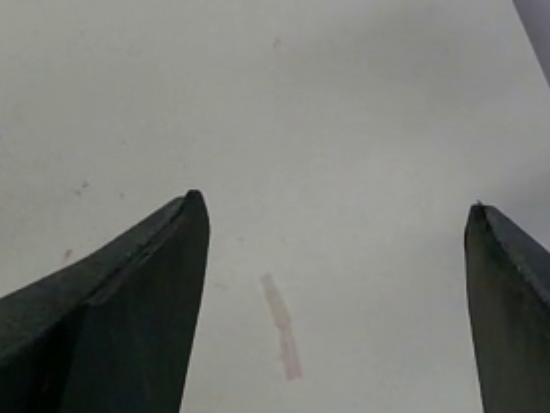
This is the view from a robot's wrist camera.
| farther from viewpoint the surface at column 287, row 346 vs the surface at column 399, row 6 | the surface at column 399, row 6 |
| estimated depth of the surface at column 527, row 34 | 29.4 inches |
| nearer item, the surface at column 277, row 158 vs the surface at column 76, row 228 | the surface at column 76, row 228 |
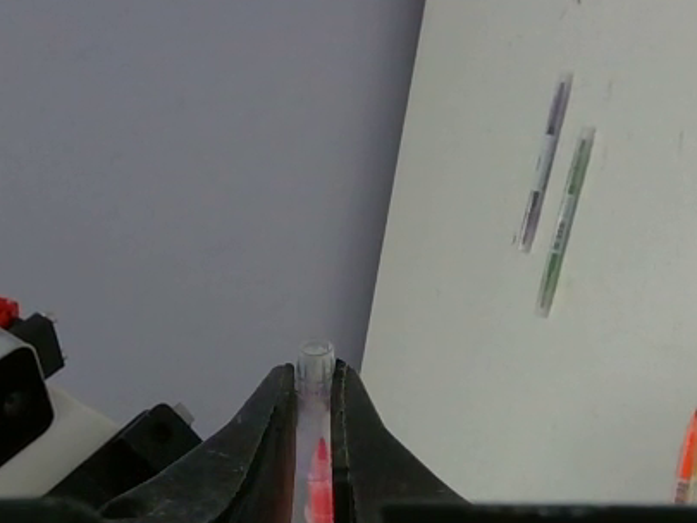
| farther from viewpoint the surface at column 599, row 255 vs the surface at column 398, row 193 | the surface at column 398, row 193 |
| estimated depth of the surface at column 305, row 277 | 31.2 inches |
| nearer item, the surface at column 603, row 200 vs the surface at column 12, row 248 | the surface at column 603, row 200 |
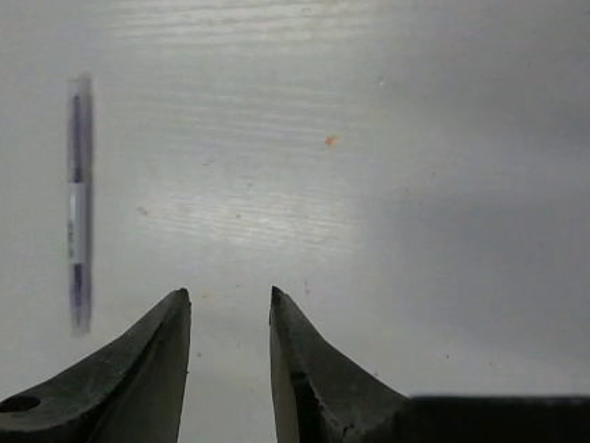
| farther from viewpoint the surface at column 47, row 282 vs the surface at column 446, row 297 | the surface at column 47, row 282 |
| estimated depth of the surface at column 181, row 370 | 5.0 inches |
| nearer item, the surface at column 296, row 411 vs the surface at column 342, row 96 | the surface at column 296, row 411 |
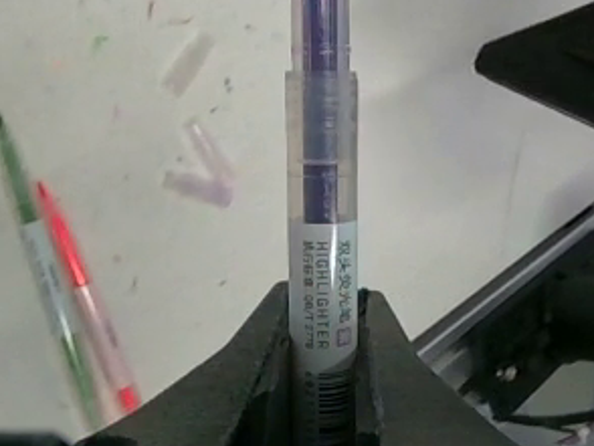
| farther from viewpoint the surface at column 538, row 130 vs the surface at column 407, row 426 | the surface at column 538, row 130 |
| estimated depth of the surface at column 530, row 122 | 22.7 inches |
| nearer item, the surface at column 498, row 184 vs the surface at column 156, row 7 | the surface at column 156, row 7 |
